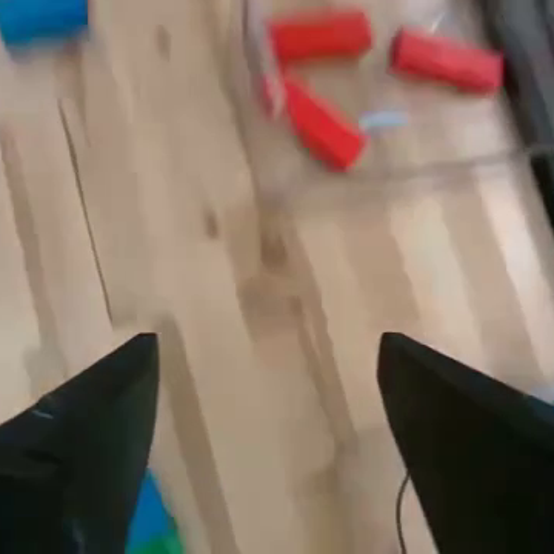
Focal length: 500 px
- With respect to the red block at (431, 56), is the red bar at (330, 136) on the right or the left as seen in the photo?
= left
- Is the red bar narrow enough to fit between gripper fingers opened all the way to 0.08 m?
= Yes.
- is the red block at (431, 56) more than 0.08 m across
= No.
